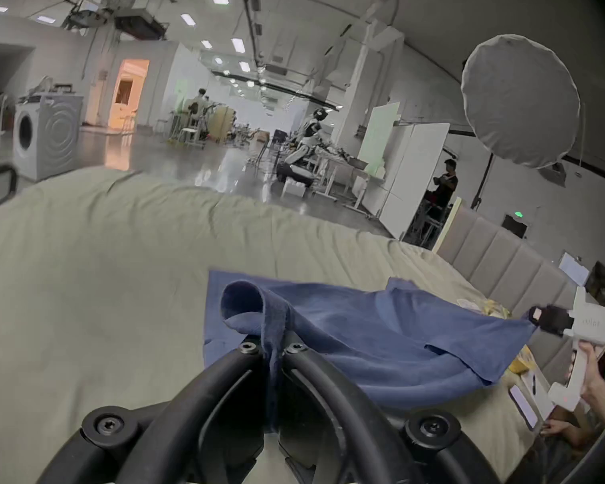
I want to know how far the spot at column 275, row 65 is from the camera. around 577.1 cm
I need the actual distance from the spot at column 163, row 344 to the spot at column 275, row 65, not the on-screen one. around 797.9 cm
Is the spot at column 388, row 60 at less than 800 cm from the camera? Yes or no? yes
